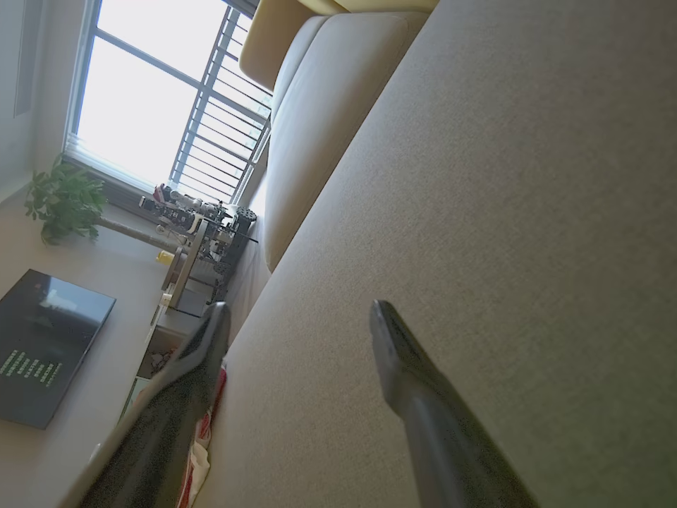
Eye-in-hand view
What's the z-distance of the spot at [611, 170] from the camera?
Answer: About 0.140m.
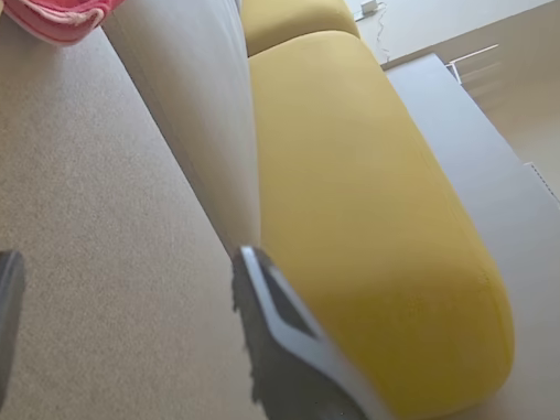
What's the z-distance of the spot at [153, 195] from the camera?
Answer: About 0.381m.
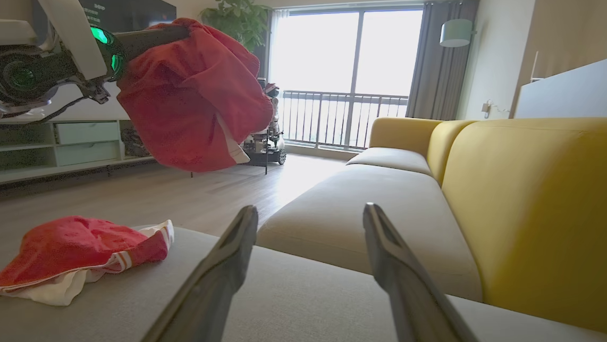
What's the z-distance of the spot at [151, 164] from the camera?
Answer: About 2.714m.
